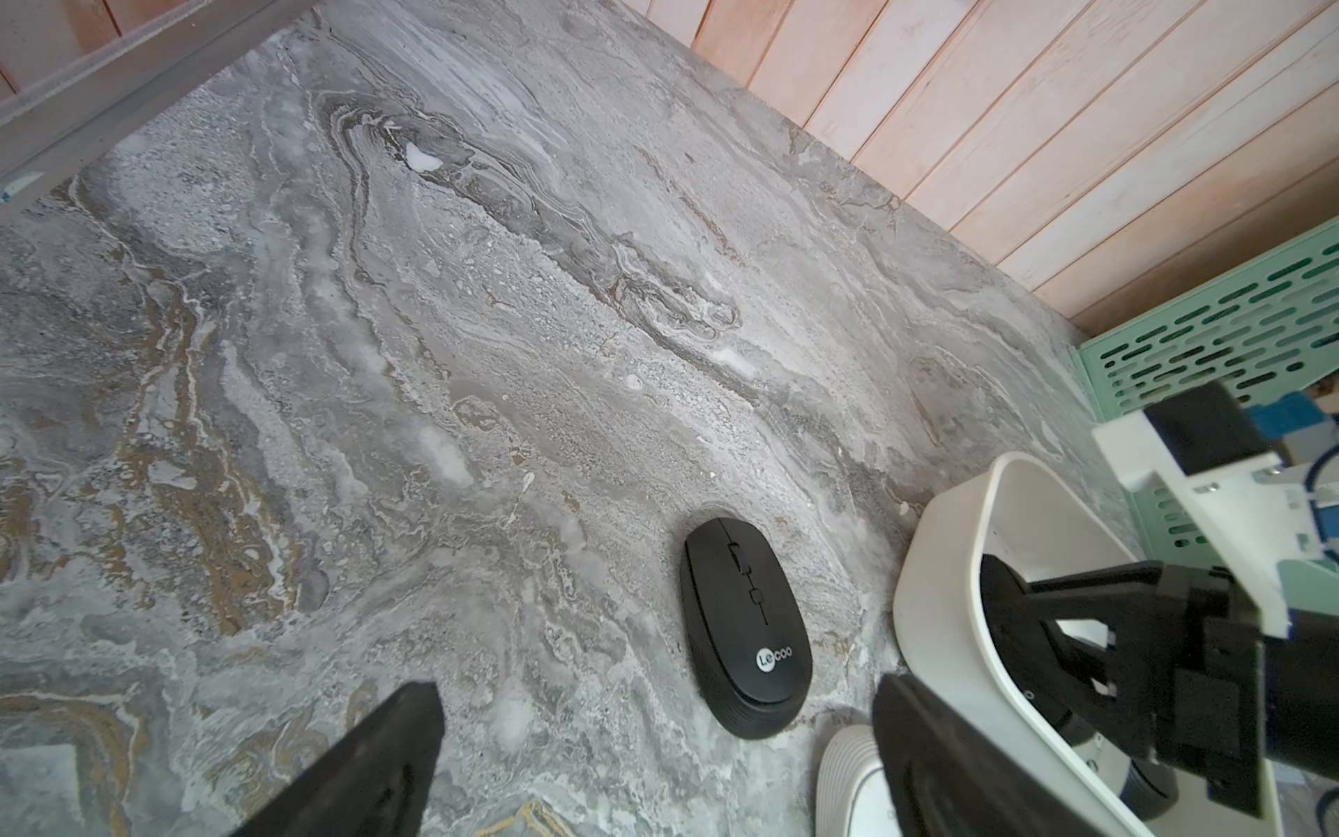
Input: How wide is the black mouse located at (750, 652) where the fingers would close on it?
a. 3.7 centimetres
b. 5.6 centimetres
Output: b. 5.6 centimetres
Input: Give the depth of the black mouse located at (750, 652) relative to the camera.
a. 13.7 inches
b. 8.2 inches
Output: b. 8.2 inches
